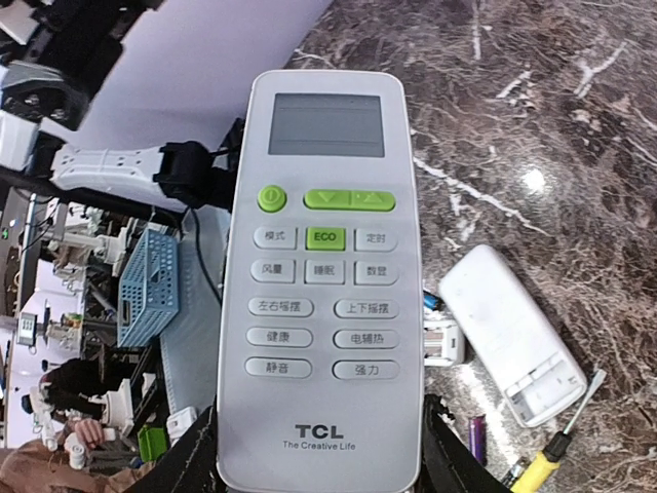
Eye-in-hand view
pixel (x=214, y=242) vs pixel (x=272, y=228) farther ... pixel (x=214, y=242)
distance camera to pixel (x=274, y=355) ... 8.8 centimeters
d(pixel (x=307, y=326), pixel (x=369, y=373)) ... 2.0 centimeters
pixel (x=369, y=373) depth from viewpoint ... 8.6 centimeters
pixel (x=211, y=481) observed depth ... 8.1 centimeters
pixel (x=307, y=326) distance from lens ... 9.0 centimeters
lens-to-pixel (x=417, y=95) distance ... 33.6 centimeters
